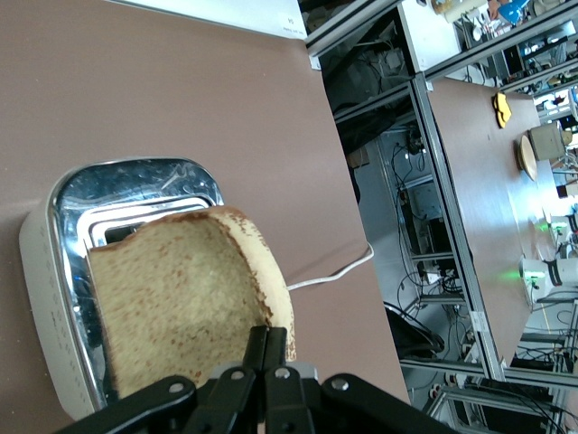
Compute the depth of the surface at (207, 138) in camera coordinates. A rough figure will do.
roughly 0.56 m
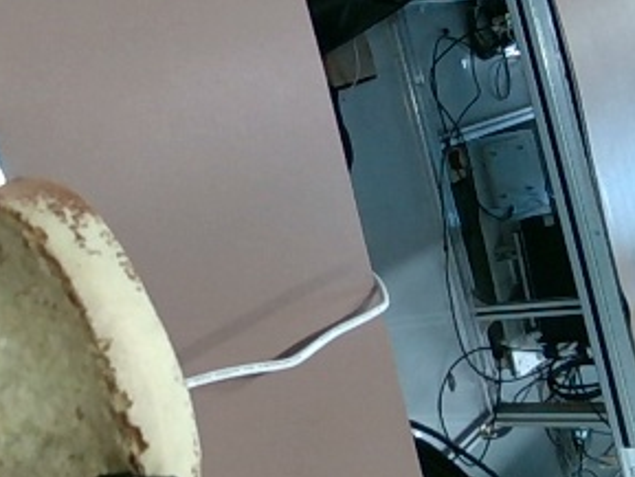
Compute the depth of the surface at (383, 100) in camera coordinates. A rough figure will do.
roughly 2.30 m
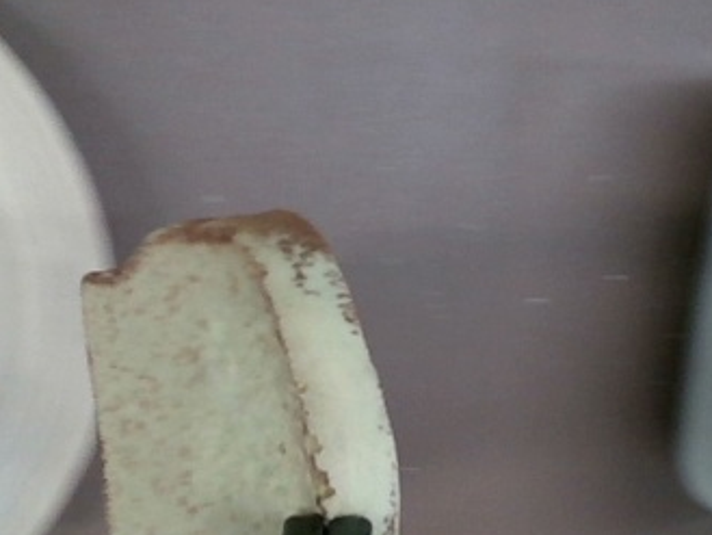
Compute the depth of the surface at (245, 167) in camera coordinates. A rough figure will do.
roughly 0.37 m
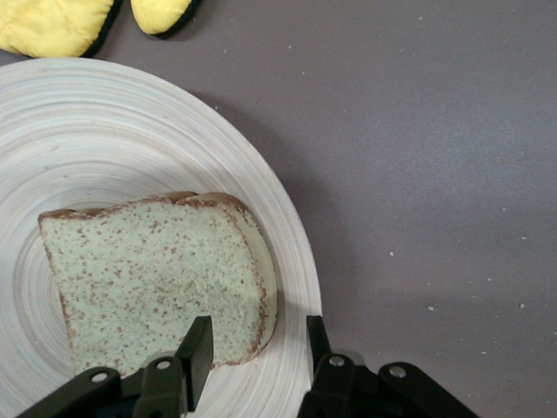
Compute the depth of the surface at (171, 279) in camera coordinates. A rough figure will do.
roughly 0.19 m
